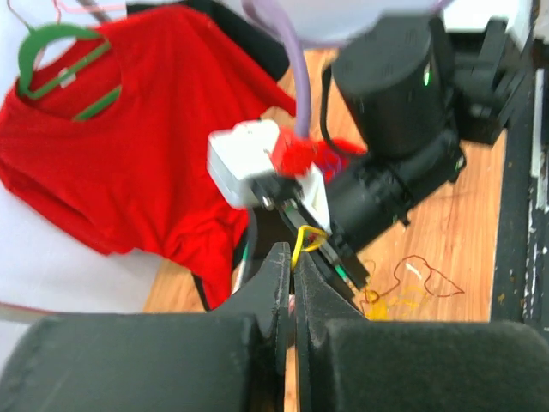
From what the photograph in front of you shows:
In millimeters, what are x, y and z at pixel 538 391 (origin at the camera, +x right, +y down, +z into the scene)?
(22, 16, 30)

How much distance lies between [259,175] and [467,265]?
17.98 inches

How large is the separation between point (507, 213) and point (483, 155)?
107 mm

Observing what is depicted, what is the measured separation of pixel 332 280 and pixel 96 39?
53.5 cm

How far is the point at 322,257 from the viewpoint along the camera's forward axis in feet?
0.722

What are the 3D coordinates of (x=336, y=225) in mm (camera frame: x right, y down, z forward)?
(42, 13, 246)

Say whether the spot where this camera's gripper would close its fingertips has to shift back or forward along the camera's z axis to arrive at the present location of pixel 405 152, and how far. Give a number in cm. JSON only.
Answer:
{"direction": "forward", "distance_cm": 8.0}

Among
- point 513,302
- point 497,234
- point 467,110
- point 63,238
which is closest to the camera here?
point 467,110

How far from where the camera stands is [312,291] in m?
0.096

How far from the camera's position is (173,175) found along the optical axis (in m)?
0.746

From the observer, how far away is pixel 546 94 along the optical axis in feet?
1.818

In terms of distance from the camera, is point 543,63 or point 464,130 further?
point 543,63

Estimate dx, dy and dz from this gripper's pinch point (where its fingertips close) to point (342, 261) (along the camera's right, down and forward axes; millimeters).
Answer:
(35, 14, 77)

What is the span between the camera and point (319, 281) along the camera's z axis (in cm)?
10.5

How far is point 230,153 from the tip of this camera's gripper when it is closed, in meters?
0.074

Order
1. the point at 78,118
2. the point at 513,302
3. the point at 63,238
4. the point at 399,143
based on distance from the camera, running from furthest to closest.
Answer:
1. the point at 63,238
2. the point at 78,118
3. the point at 513,302
4. the point at 399,143

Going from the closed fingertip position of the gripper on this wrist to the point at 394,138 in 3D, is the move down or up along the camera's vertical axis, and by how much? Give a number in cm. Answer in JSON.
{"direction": "up", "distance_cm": 6.0}

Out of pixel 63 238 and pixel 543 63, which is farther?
pixel 63 238

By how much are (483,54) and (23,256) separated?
0.753 metres

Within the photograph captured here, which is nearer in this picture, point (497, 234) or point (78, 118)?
point (497, 234)

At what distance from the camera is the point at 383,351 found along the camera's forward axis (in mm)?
32

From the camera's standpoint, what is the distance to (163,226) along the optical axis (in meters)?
0.788

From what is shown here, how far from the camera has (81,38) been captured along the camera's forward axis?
0.553 meters

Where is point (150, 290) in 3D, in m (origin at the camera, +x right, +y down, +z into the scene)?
(-0.288, 0.197, 0.876)

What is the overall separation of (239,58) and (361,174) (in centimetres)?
47.0

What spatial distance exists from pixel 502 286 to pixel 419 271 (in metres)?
0.113

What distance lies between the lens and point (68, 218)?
0.697 meters
